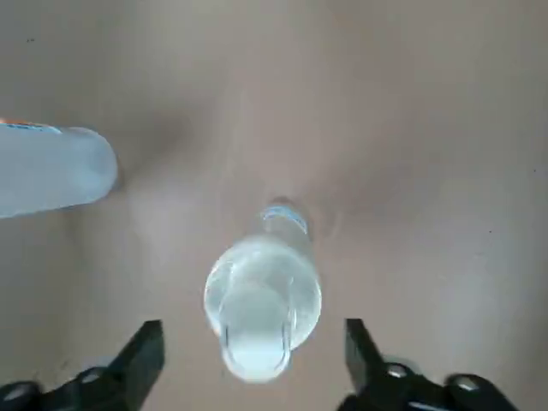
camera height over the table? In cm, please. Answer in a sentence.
The camera is at 38 centimeters.

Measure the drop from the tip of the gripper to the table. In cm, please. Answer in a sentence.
The drop is 24 centimeters.

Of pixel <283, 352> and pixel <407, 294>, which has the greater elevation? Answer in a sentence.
It's pixel <283, 352>.

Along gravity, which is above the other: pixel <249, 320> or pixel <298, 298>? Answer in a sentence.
It's pixel <249, 320>.

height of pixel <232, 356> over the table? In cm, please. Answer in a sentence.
It's 24 centimeters up.

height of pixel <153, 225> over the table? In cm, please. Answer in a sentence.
It's 0 centimeters up.

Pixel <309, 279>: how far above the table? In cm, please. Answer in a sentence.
Its height is 19 centimeters.

